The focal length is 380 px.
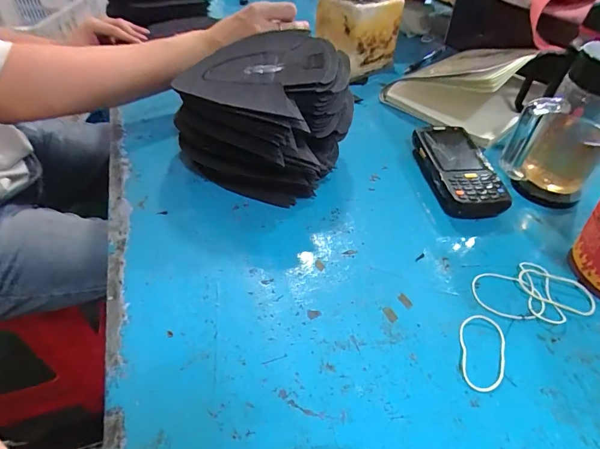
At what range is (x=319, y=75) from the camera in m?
0.394

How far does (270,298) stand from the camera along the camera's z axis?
1.082ft

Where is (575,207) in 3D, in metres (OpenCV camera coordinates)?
(0.318, -0.019, 0.434)

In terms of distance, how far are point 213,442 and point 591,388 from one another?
282mm

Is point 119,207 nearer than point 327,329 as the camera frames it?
No

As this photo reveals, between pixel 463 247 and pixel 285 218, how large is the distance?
7.27 inches

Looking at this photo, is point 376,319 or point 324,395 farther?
point 376,319

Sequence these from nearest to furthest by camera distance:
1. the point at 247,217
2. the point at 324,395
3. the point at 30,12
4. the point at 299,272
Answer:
the point at 324,395 < the point at 299,272 < the point at 247,217 < the point at 30,12

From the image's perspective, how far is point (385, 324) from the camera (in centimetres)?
31.8

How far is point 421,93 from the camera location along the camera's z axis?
58.8 cm

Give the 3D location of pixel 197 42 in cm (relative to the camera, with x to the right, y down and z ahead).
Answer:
(-13.6, -24.2, 50.0)

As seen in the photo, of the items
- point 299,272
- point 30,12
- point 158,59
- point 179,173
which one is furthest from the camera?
point 30,12

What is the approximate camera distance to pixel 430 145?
474mm

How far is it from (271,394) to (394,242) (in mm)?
193

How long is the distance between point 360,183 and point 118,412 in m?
0.327

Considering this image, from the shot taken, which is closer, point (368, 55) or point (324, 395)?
point (324, 395)

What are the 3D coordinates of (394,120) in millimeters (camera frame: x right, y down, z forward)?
(142, -157, 568)

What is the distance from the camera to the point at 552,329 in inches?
12.58

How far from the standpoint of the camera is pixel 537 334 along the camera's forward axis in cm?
31.5

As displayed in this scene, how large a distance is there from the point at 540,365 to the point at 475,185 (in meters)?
0.196

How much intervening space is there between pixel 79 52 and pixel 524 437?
0.576m

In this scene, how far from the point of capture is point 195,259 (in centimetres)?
35.8

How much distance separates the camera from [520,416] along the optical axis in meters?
0.267
